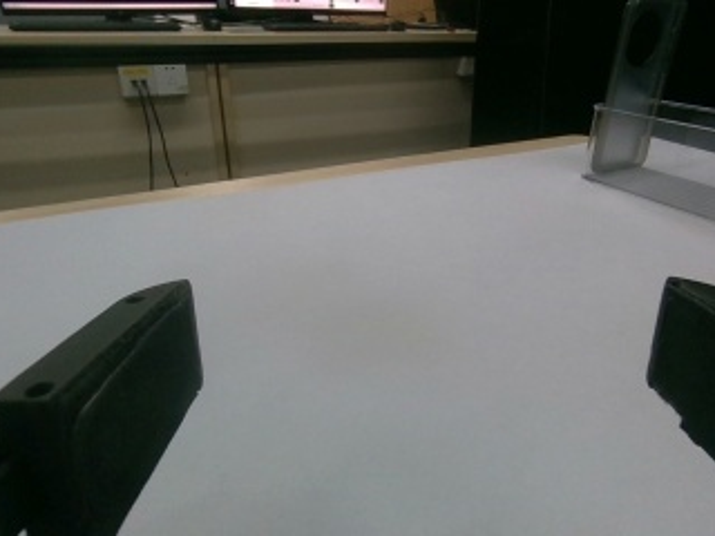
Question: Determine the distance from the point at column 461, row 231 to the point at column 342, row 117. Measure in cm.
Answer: 137.0 cm.

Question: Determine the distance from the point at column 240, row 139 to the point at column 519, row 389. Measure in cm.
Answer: 143.5 cm.

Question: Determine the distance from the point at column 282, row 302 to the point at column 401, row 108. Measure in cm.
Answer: 159.2 cm.

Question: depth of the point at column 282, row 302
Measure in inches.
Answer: 11.0 in.

